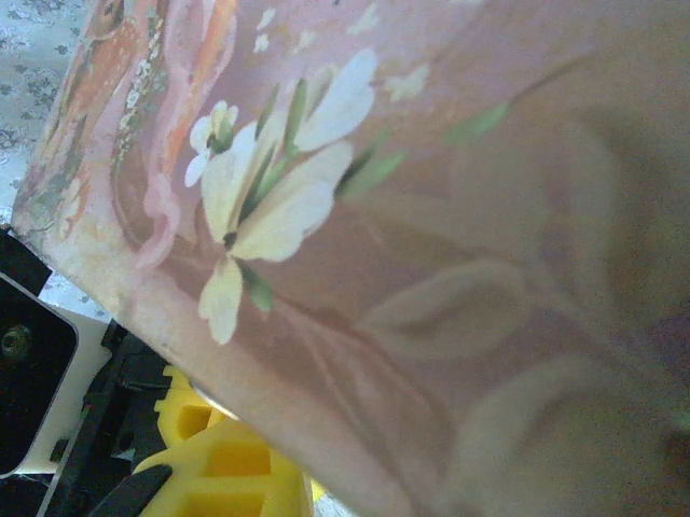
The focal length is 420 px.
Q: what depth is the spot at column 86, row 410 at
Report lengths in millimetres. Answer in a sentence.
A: From the lens, the spot at column 86, row 410 is about 138 mm away.
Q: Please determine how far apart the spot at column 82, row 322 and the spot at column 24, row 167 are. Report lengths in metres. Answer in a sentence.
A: The distance of the spot at column 82, row 322 from the spot at column 24, row 167 is about 0.545 m.
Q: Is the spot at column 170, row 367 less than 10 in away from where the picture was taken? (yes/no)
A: Yes
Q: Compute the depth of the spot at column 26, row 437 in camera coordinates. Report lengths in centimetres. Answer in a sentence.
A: The spot at column 26, row 437 lies at roughly 11.3 cm from the camera.
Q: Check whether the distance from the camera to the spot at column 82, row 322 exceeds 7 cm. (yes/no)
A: Yes
